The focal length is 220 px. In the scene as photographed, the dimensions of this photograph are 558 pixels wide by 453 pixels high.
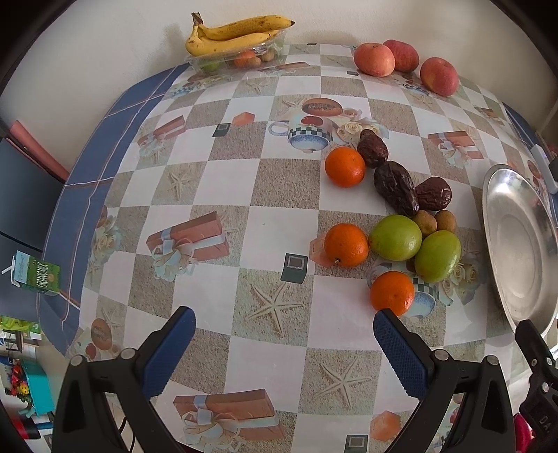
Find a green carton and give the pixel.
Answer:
(36, 275)

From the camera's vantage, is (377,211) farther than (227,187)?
No

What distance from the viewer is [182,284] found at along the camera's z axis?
190 millimetres

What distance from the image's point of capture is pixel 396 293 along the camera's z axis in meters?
0.139

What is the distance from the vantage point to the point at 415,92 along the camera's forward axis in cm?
23.4

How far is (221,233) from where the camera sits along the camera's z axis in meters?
0.200

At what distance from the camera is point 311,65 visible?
0.914 ft

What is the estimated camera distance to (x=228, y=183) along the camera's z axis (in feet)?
0.712

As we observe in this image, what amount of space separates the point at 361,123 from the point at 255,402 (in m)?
0.321

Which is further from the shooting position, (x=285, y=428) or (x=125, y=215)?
(x=125, y=215)

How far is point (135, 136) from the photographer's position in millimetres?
276

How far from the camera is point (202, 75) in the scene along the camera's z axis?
1.038ft

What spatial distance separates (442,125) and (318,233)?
0.253m

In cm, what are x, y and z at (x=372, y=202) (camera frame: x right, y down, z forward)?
(8.7, -4.1, 19.2)

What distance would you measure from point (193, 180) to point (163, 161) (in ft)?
0.242

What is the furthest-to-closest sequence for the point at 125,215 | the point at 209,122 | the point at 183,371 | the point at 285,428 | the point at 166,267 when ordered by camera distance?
the point at 209,122, the point at 125,215, the point at 166,267, the point at 183,371, the point at 285,428

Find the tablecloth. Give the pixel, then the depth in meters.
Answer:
[195,181], 0.224 meters

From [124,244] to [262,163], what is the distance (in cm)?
19.5

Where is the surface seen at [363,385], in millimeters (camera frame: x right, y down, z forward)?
(69, 119, 144)
